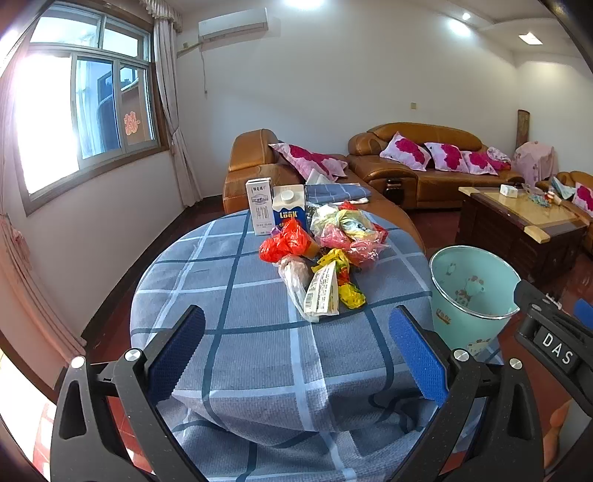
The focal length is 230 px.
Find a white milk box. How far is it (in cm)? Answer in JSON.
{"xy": [258, 188], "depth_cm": 49.0}
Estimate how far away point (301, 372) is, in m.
0.222
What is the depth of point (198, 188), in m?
2.533
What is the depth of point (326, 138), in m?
2.483
